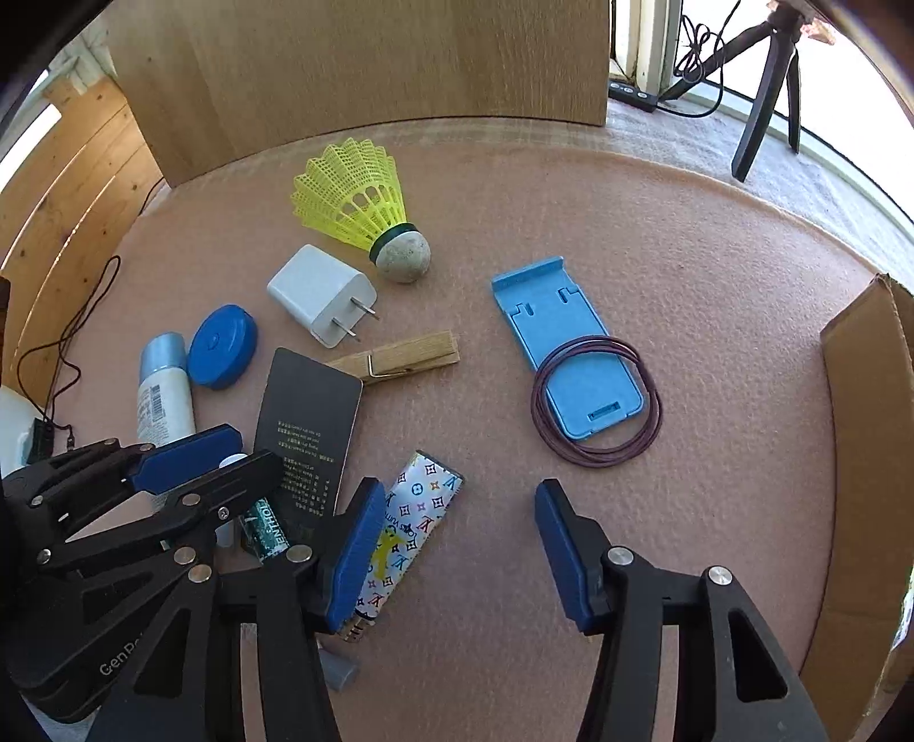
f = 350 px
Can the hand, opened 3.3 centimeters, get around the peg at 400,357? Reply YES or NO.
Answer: YES
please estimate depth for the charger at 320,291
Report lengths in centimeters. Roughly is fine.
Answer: The charger at 320,291 sits about 14 centimeters away.
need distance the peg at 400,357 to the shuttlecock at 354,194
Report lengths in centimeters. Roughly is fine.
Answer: Close to 8 centimeters.
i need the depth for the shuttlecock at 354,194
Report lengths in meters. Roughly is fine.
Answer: About 0.14 meters.
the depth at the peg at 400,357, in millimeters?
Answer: Around 137 millimeters.
